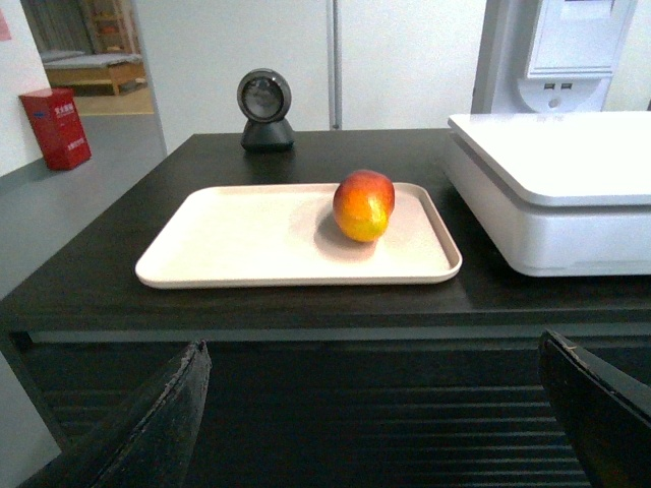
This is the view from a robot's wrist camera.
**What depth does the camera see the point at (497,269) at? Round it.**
38 centimetres

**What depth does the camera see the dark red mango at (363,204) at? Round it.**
40 centimetres

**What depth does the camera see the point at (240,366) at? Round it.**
35 centimetres

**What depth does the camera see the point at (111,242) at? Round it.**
45 centimetres

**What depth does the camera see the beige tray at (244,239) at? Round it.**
44 centimetres

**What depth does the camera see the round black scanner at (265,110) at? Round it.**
71 centimetres

